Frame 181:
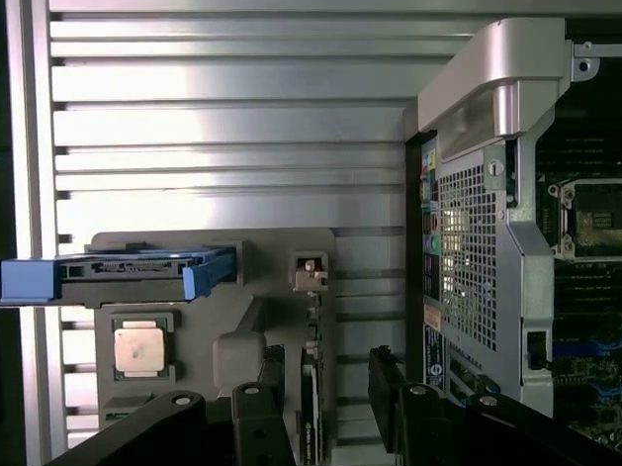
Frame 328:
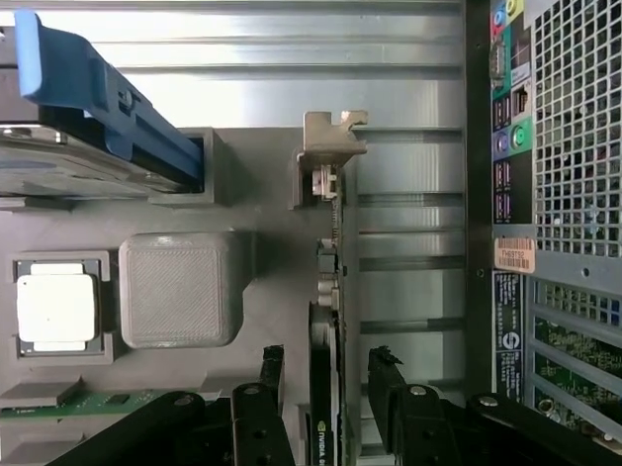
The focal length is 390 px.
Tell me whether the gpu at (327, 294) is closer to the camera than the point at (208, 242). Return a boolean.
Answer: False
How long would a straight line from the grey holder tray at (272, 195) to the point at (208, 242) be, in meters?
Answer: About 0.143 m
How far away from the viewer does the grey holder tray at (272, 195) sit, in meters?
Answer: About 0.237 m
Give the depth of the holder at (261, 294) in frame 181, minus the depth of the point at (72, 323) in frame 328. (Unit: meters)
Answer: 0.140 m
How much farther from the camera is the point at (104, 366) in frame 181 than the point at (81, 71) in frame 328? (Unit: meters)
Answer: 0.260 m
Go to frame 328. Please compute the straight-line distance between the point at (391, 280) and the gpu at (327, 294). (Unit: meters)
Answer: About 0.090 m
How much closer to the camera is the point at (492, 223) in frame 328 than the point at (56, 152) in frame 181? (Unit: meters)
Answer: 0.127 m
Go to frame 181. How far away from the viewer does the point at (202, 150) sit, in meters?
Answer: About 0.358 m
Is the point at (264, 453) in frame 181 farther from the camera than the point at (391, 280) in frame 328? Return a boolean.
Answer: False
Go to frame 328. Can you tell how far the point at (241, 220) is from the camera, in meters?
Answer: About 0.237 m
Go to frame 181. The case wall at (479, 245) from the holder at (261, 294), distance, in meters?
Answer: About 0.194 m
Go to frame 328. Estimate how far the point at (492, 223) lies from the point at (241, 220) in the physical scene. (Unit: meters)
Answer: About 0.149 m
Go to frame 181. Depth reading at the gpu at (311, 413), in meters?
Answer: About 0.282 m
